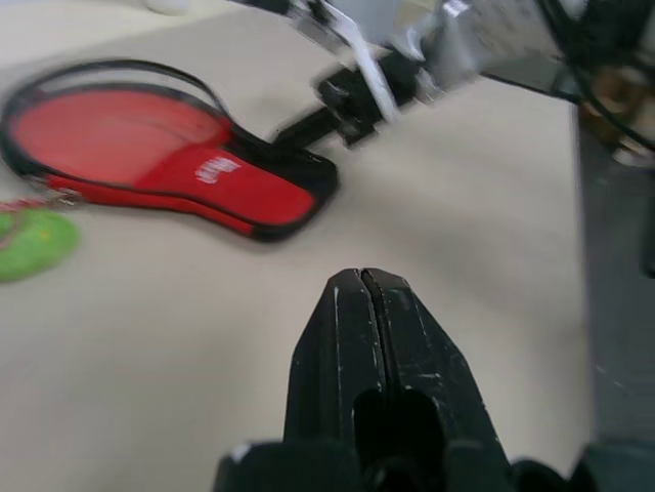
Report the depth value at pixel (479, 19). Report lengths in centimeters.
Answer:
approx. 26.8 cm
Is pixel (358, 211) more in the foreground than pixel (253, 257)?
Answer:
no
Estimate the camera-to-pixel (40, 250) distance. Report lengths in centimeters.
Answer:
approx. 23.4 cm
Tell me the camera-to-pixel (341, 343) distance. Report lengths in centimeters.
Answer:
approx. 6.5 cm
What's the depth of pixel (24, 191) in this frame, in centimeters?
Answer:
approx. 28.1 cm
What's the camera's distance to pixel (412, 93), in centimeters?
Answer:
approx. 30.0 cm
